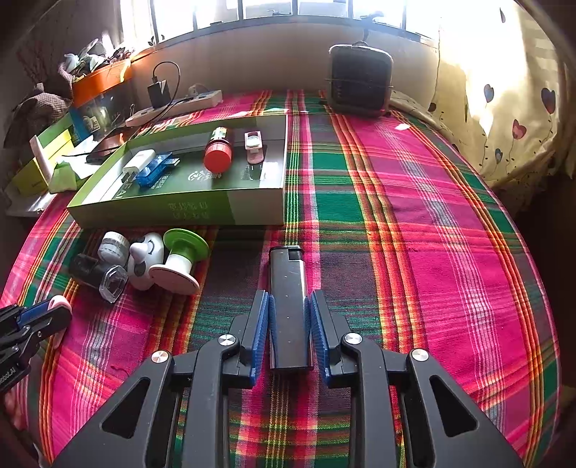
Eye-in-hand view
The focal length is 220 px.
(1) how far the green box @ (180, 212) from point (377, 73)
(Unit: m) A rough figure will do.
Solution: Straight-line distance, the green box @ (180, 212) to point (377, 73): 0.36 m.
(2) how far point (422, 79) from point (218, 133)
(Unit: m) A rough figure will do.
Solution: Straight-line distance, point (422, 79) to point (218, 133): 0.55 m.
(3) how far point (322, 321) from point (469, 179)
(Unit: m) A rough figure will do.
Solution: Straight-line distance, point (322, 321) to point (469, 179): 0.29 m.
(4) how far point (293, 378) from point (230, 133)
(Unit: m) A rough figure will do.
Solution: Straight-line distance, point (293, 378) to point (230, 133): 0.24 m.
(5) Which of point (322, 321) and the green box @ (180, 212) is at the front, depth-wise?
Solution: In the depth comparison of point (322, 321) and the green box @ (180, 212), the closer one is point (322, 321).
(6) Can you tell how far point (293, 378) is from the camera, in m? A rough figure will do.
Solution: The distance between the camera and point (293, 378) comes out to 0.10 m.
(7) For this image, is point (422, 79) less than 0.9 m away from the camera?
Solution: yes
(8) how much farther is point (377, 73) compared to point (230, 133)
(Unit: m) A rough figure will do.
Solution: The extra depth of point (377, 73) over point (230, 133) is 0.04 m.
